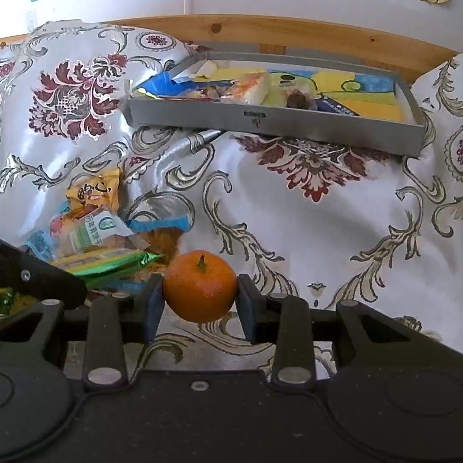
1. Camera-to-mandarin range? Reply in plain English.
About 12.8 cm.
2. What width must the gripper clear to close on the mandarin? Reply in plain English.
I'd put it at 3.2 cm.
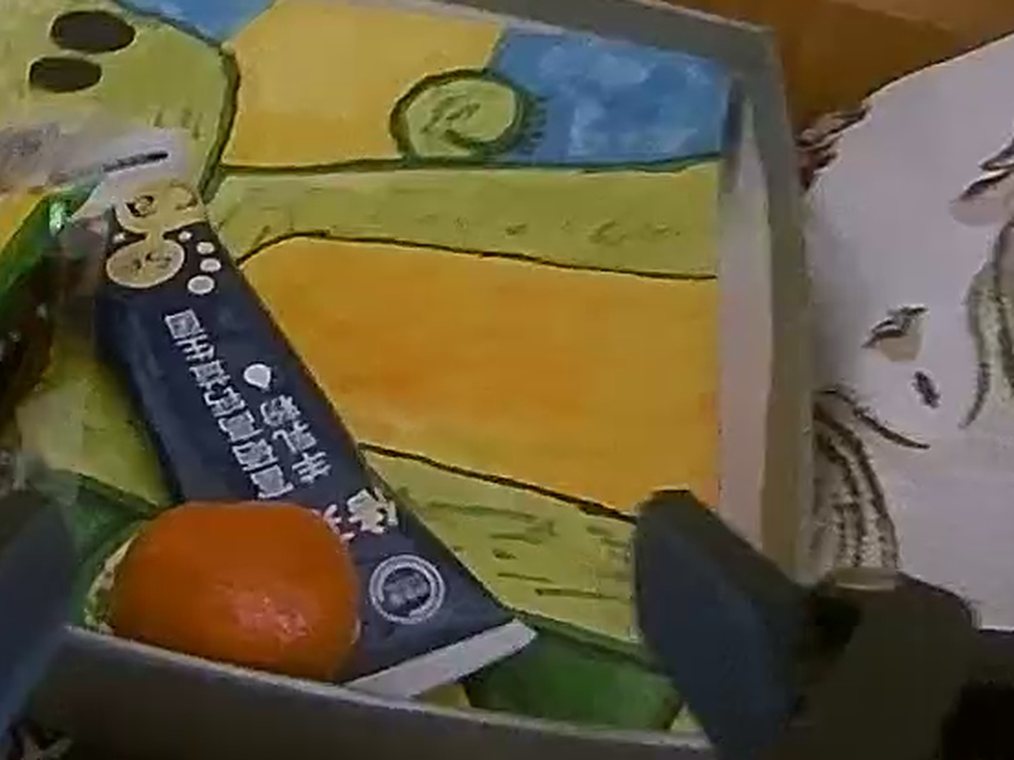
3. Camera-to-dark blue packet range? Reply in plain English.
About 24.7 cm.
